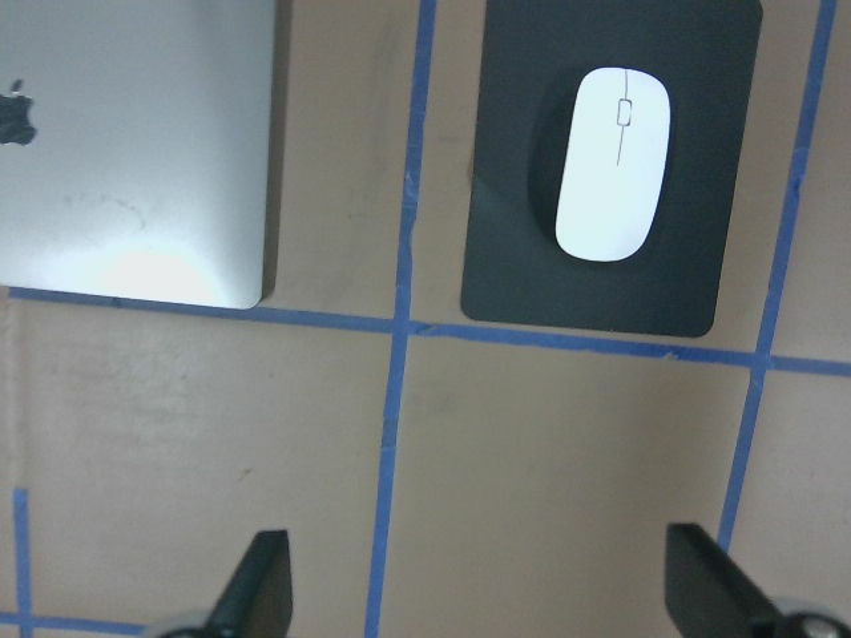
Input: Could you tell me the width of the mouse (inches)?
Output: 2.4 in.
Input: Give the true size of the mouse along its longest axis. (Unit: inches)
Output: 4.4 in.
Input: Report the depth value at the mouse. (Unit: inches)
Output: 14.2 in.
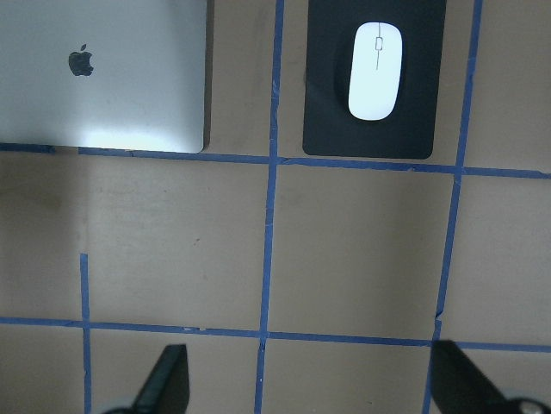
Input: Report the depth value at the mouse. (Unit: inches)
Output: 18.6 in.
